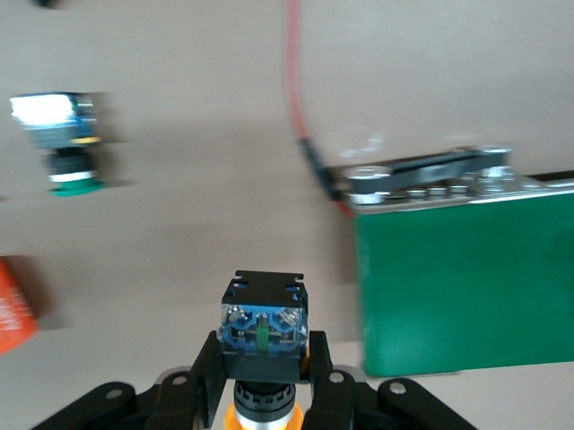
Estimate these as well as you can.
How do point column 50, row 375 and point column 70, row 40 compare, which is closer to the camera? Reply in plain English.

Point column 70, row 40 sits closer.

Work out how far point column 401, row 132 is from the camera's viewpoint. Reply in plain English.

Depth: 284 mm.

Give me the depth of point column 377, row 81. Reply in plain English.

Point column 377, row 81 sits about 270 mm away.

